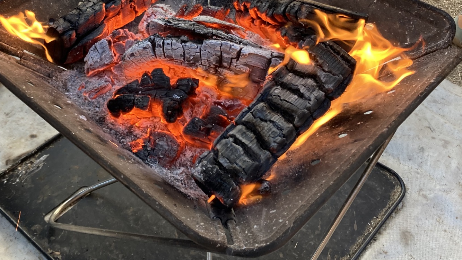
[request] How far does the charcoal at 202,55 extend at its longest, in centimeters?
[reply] 19.5cm
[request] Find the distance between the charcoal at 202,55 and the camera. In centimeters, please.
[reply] 72.5cm
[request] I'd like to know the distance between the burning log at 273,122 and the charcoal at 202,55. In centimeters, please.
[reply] 14.4cm
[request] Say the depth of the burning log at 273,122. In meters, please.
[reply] 0.624m
